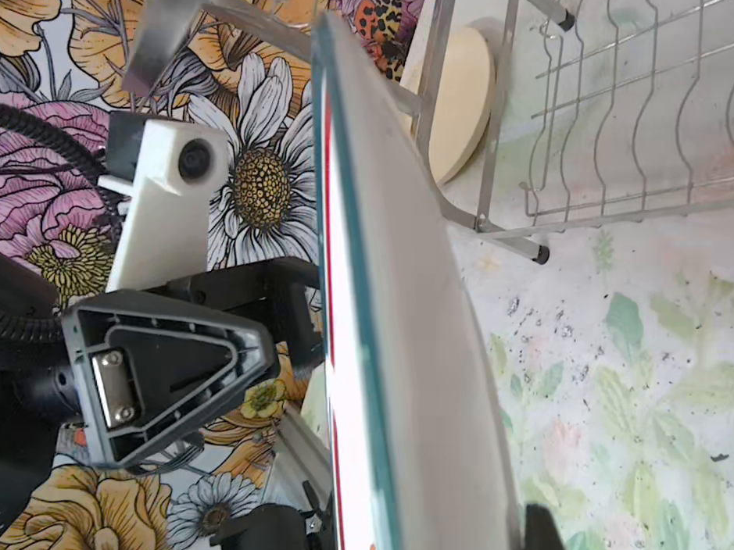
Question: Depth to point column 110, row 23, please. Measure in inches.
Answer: 26.9

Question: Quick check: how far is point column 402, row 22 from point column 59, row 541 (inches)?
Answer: 31.3

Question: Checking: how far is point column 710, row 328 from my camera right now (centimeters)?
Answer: 30.5

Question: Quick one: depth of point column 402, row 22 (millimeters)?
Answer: 820

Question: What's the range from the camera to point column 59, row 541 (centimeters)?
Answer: 77.9

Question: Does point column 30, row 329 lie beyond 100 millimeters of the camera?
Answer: Yes.

